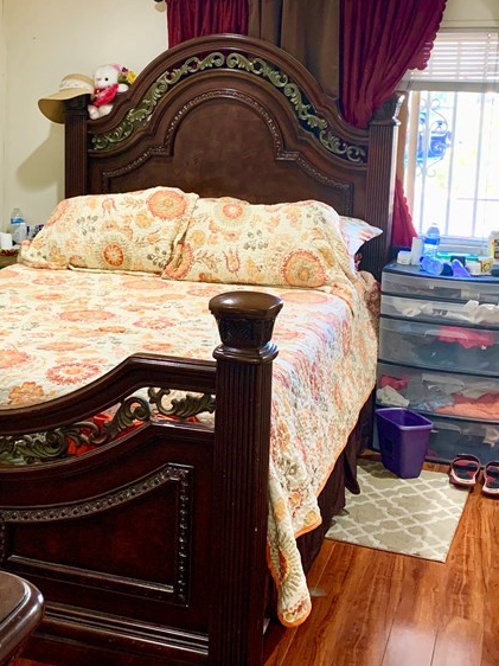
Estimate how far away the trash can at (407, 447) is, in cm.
371.9
